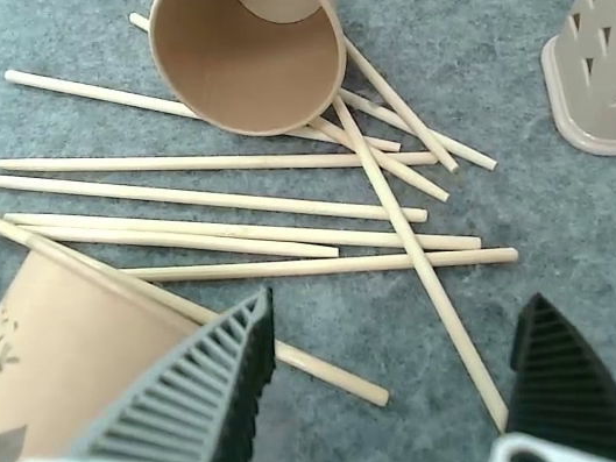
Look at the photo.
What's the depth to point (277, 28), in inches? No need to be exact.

10 in.

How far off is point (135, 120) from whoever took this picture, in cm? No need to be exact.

24 cm.

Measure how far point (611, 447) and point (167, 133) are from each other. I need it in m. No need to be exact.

0.21 m.

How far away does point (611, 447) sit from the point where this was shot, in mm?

77 mm.

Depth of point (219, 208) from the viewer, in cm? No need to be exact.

22 cm.

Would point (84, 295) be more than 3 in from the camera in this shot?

Yes.

